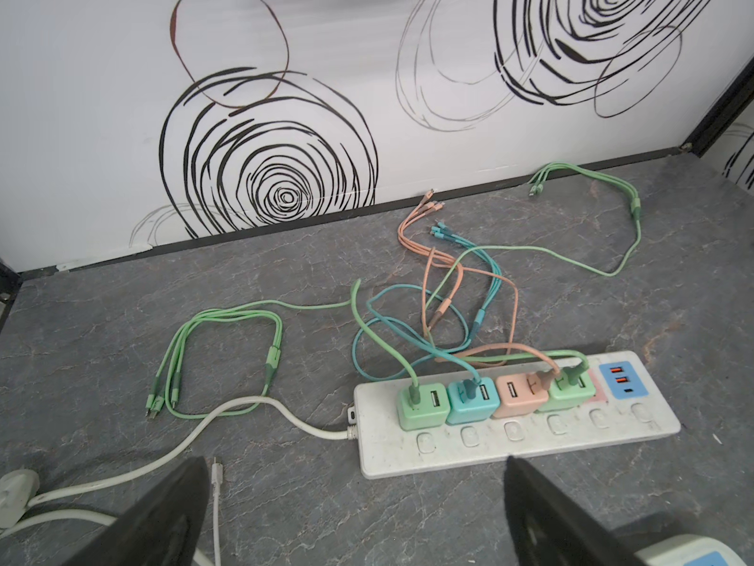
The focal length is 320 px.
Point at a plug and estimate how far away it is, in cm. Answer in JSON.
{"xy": [423, 416], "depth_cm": 26.5}
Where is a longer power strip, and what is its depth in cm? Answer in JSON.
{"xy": [629, 413], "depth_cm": 30.2}
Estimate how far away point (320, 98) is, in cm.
41.7
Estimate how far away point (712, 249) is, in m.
0.447
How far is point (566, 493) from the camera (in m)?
0.295
